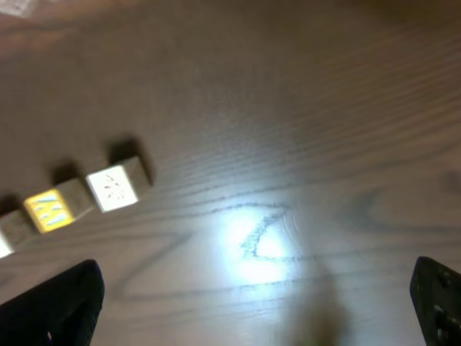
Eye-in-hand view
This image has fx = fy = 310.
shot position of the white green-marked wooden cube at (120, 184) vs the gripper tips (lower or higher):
higher
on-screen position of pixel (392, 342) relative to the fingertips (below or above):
below
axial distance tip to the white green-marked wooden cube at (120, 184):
5.2 inches
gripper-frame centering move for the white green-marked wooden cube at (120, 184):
3.8 inches to the left, then 1.2 inches down
